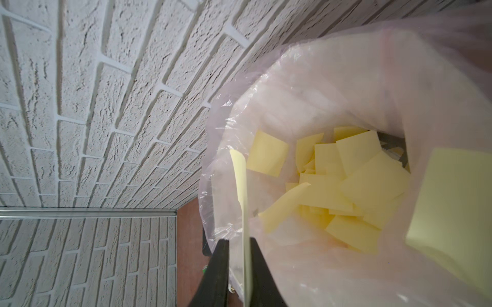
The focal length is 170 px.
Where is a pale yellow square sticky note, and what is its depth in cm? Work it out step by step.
Position in the image: (359, 147)
Edges: (355, 135), (364, 163)
Span in pixels = √((364 − 355)² + (163 − 135)²) = 29 px
Real span ≈ 3.8 cm
Distance = focal length × real span / span in pixels = 170 × 3.8 / 29 = 22.3 cm
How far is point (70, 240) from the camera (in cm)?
71.2
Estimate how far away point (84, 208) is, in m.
0.76
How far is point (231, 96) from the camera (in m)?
0.21
